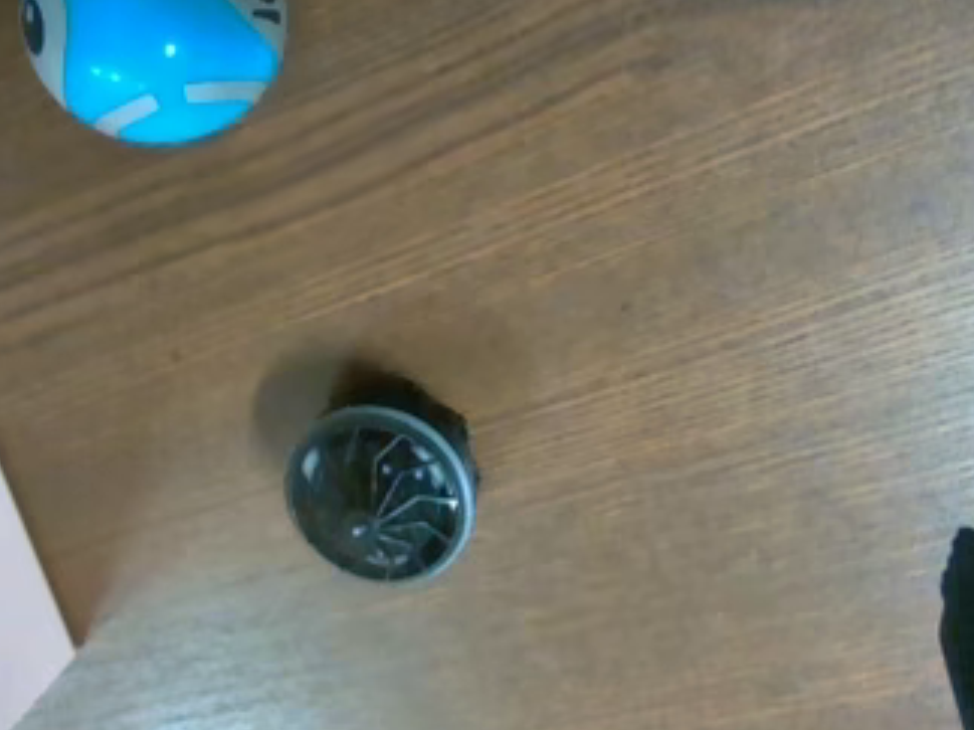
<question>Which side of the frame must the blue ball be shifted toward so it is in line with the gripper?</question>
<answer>Right.</answer>
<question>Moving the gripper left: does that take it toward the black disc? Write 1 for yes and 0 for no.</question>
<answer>1</answer>
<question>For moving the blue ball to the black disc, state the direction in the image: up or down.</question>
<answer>Down.</answer>
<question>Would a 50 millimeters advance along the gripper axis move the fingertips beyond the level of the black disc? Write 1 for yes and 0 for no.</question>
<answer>0</answer>
